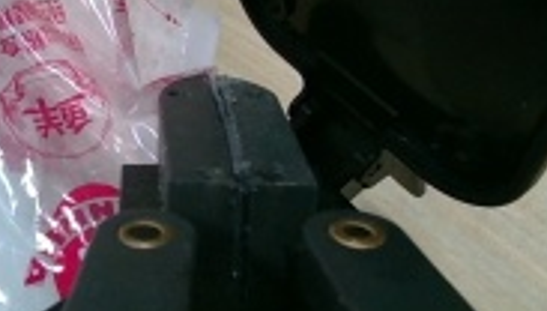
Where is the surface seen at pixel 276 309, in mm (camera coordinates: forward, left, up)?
(85, 0, -19)

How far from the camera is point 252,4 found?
0.143 metres

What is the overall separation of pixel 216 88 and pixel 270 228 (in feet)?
0.130

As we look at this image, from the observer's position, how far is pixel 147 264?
67mm

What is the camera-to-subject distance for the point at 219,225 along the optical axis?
0.269ft

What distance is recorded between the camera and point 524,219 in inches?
8.55

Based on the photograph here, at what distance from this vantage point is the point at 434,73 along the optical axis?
0.112 m

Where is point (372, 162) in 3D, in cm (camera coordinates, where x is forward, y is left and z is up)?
(13.9, -1.9, -0.1)

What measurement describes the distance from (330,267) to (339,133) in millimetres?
75

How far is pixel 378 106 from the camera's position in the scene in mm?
131

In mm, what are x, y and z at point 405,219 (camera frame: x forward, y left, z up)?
(221, -40, -20)

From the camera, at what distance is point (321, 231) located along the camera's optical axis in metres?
0.077

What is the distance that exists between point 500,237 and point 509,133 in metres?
0.117

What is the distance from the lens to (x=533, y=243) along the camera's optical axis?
8.41 inches

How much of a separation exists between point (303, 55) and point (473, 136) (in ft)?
0.136

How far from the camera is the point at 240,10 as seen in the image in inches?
10.53

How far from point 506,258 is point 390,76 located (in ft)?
0.364
